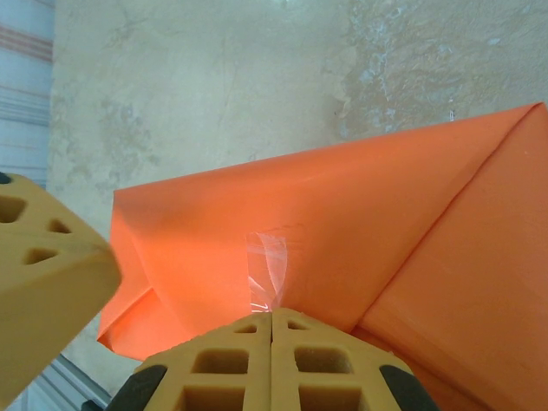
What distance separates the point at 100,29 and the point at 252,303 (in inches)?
18.84

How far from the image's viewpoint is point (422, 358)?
68mm

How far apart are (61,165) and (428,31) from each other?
19.93 inches

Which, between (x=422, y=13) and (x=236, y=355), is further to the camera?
(x=422, y=13)

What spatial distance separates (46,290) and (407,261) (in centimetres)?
7.7

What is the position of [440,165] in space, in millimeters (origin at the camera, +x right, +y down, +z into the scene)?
(34, -8, 69)

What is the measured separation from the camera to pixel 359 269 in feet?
0.25

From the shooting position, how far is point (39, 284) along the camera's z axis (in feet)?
0.23

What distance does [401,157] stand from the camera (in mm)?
74

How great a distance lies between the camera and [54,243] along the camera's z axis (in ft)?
0.26

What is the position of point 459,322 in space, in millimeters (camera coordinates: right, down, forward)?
(36, 23, 65)

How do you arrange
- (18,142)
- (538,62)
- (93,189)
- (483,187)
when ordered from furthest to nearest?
(18,142), (93,189), (538,62), (483,187)

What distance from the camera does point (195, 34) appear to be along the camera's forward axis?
1.092ft

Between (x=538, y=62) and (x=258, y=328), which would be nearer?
(x=258, y=328)

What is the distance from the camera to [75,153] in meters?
0.48

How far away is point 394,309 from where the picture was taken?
7.2cm

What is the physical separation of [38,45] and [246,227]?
62.8 centimetres
